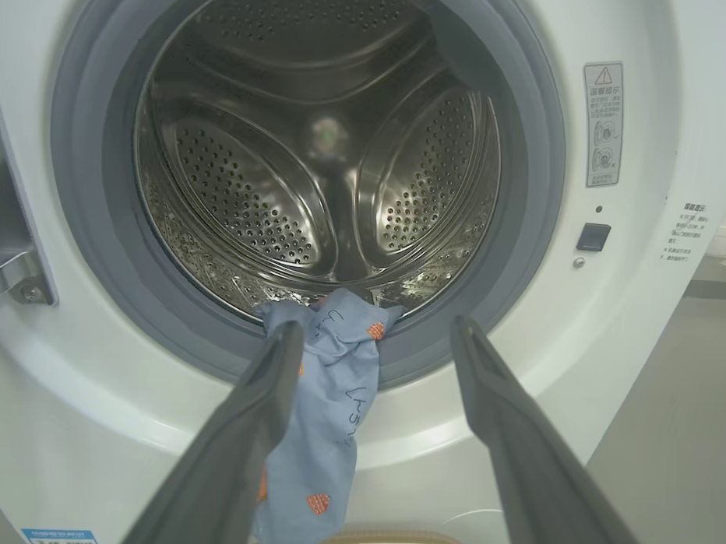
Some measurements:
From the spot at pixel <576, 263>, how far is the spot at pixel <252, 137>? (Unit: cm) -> Around 46.3 cm.
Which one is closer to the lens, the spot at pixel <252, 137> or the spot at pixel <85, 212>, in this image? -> The nearer one is the spot at pixel <85, 212>.
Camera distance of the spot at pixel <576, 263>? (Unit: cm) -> 29.7 cm or so.
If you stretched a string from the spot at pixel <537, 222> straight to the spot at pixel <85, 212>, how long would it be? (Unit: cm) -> Estimated: 30.5 cm.
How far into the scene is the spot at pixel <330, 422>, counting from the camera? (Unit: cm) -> The spot at pixel <330, 422> sits about 29.3 cm away.
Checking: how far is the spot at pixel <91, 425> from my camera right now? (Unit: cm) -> I'd say 30.5 cm.
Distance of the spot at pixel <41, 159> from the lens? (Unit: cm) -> I'd estimate 23.5 cm.
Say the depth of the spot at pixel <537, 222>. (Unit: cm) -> The spot at pixel <537, 222> sits about 27.7 cm away.
